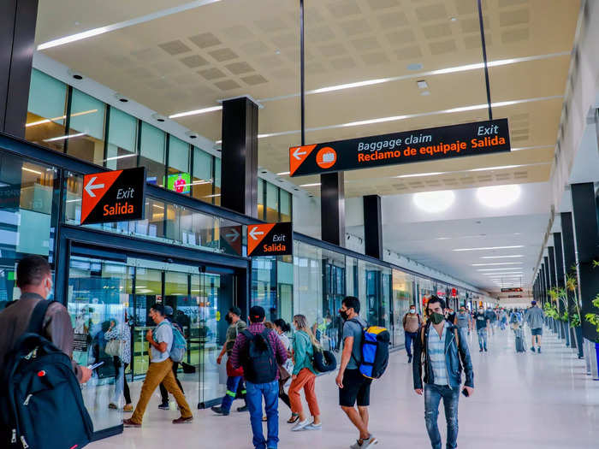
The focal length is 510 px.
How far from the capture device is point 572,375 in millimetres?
10562

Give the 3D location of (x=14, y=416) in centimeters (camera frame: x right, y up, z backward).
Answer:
(-111, -75, -198)

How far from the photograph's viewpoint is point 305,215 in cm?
1797

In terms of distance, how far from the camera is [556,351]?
1652 centimetres

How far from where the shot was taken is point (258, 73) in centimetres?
877

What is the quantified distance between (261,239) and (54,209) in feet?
13.5

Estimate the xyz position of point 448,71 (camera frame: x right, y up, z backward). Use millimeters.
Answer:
(2582, 2648, -8789)

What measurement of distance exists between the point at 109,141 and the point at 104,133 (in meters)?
0.18

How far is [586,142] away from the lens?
824 centimetres

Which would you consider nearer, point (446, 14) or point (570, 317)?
point (446, 14)

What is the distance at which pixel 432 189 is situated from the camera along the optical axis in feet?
55.4

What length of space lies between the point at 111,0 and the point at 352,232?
13.8m

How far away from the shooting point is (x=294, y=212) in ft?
58.3

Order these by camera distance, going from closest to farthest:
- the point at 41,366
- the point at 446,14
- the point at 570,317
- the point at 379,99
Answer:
1. the point at 41,366
2. the point at 446,14
3. the point at 379,99
4. the point at 570,317

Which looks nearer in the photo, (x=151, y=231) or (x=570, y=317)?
(x=151, y=231)

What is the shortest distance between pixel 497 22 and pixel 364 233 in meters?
10.7

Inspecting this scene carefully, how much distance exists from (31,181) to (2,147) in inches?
17.9

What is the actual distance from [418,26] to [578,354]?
11048mm

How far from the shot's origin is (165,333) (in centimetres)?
675

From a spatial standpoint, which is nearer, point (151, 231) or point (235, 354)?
point (235, 354)

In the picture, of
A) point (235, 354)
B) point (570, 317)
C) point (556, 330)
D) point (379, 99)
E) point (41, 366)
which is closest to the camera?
point (41, 366)

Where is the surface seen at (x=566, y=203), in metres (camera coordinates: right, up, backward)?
(6.93, 0.53, -13.17)

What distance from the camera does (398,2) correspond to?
22.3 ft
